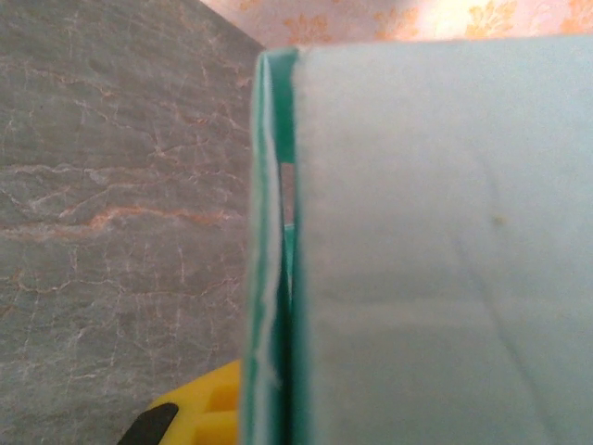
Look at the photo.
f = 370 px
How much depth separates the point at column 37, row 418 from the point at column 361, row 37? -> about 243 mm
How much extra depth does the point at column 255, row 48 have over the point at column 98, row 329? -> about 209 mm
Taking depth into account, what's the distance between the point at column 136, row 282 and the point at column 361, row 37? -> about 342 mm
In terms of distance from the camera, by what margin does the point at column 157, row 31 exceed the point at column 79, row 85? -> about 71 mm
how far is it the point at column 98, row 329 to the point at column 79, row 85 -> about 158 mm
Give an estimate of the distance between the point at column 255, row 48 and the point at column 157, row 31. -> about 112 mm
